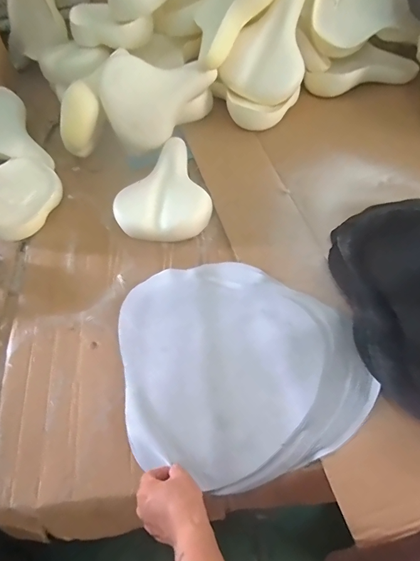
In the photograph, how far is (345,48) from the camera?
813 mm

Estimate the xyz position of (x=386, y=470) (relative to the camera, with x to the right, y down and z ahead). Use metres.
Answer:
(0.244, 0.263, 0.522)

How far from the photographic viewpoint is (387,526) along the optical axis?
0.488 m

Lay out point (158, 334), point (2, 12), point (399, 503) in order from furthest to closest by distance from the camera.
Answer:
point (2, 12)
point (158, 334)
point (399, 503)

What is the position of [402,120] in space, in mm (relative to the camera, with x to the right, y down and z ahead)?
(414, -344, 809)

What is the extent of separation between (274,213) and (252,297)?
19.7cm

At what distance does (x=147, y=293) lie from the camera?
0.672m

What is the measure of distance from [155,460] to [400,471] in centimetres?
34.3

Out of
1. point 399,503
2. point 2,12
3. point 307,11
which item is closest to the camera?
point 399,503

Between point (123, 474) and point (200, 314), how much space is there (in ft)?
0.874

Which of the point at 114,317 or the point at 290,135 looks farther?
the point at 290,135

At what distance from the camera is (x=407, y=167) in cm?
83.9

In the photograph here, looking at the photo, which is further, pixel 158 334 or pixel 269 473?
pixel 158 334

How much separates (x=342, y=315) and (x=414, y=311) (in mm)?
105

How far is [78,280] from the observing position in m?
0.731

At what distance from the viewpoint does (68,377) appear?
2.074 ft

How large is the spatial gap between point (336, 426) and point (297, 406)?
6.1 cm

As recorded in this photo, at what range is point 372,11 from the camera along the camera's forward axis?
0.764 m

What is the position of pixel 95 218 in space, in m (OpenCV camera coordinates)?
(-0.245, -0.134, 0.808)

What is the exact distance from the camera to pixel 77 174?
2.891ft

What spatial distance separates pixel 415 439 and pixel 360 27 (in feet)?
2.601

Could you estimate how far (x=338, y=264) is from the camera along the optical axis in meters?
0.672

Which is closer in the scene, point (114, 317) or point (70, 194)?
point (114, 317)
